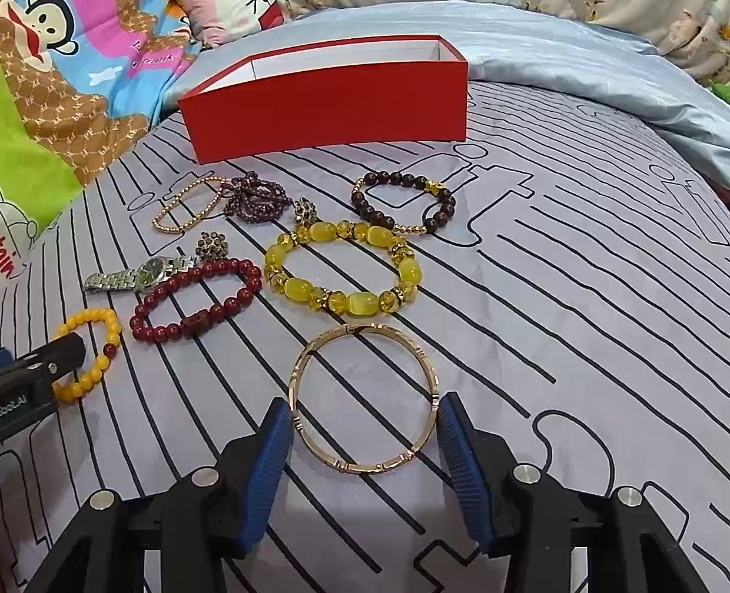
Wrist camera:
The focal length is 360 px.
[request] Which sits closer to the camera, the spot at (259, 127) or the spot at (401, 316), in this frame?
[reply] spot at (401, 316)
[request] Which sits closer to the camera, the spot at (195, 219) or the spot at (493, 559), in this frame?
[reply] spot at (493, 559)
[request] Which sits closer to the camera, the spot at (319, 287) or the spot at (592, 447), in this frame?
[reply] spot at (592, 447)
[request] Range to the spot at (235, 326)? (in centimetres) Number only.
[reply] 16.2
[request] I need the actual distance from the spot at (319, 287) to the spot at (592, 447), not the on-screen one. (in centimetres) Number only.
[reply] 13.7
[request] Estimate the real-world distance between the spot at (195, 219) and the spot at (493, 559). (in centimetres) Number only.
[reply] 24.2
